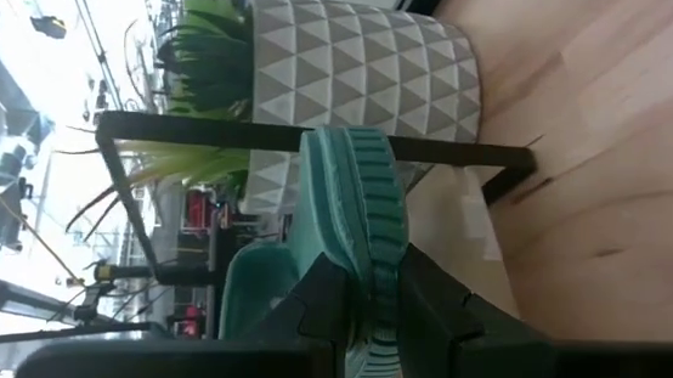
(1) What depth would a depth sensor at the camera report for pixel column 293, row 80?
Solution: about 18.6 cm
(2) Depth to pixel column 47, row 255, please.
Solution: about 389.9 cm
(3) Using depth, how far is pixel column 293, row 80 from pixel column 60, row 238?
Solution: about 511.2 cm
(4) Identify the one closer to the camera: pixel column 345, row 51 or pixel column 60, row 238.
Solution: pixel column 345, row 51
(5) Depth check: which is nearer the camera, pixel column 287, row 306 or pixel column 75, row 60?
Solution: pixel column 287, row 306
(6) Where along the depth axis is pixel column 671, row 337, counting from the camera?
Solution: about 12.7 cm
(7) Please compute the straight-line distance between pixel column 671, row 337 and pixel column 287, row 306.
Solution: about 13.2 cm
